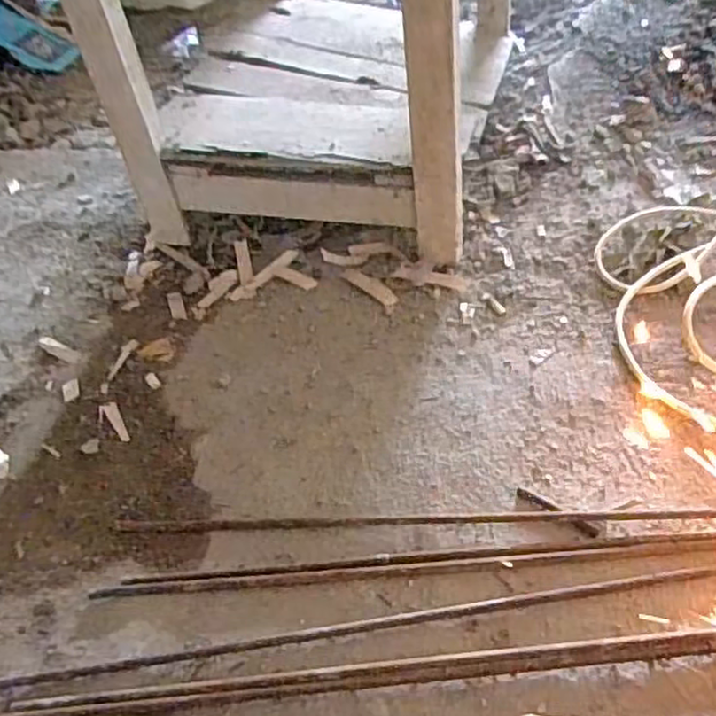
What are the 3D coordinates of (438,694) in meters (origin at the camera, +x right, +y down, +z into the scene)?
(0.070, 0.292, 0.574)

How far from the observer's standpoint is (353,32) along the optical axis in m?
1.252

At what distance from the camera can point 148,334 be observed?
37.95 inches

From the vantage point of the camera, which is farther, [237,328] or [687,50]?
[687,50]

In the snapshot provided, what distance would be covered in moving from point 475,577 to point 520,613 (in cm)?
5.4

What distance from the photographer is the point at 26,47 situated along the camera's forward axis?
1.581 meters

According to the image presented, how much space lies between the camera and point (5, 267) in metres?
1.108

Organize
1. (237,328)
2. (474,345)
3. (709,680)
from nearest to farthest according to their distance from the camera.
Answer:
(709,680) < (474,345) < (237,328)

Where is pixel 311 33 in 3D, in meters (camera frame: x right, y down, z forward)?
(-0.072, -0.531, 1.250)

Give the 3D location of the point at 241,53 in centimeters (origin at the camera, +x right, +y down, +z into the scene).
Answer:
(-17.8, -46.8, 118.0)

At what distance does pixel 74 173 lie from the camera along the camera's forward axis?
1.256m

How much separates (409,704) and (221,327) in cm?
55.2

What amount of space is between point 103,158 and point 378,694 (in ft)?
3.431

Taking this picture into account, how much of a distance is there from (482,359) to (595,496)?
22.4 cm

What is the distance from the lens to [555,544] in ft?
2.155

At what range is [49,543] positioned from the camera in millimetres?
757

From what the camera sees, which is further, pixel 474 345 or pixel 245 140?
pixel 245 140

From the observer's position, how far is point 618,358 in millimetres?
814

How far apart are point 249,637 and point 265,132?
25.86 inches

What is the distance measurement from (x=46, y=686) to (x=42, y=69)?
1.313 metres

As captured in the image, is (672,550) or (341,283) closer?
(672,550)

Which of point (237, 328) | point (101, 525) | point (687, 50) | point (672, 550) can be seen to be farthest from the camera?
point (687, 50)

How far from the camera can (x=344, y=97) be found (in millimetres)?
1092
